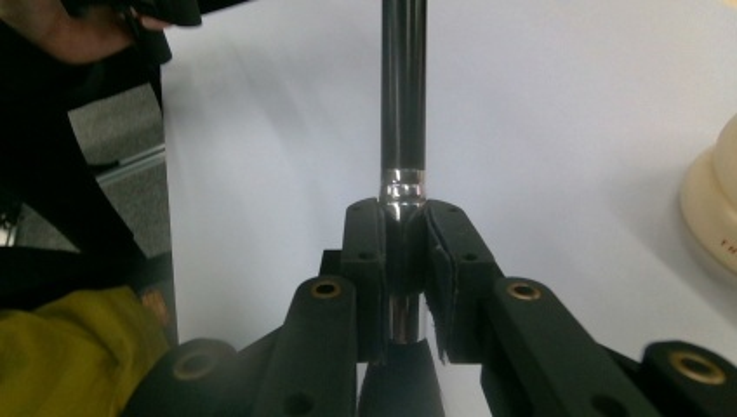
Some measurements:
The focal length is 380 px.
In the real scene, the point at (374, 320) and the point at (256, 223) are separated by 8.4 inches, point to point.
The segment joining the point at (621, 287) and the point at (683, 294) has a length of 1.2 inches.
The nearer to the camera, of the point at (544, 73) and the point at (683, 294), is the point at (683, 294).
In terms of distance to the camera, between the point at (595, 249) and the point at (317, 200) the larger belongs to the point at (317, 200).
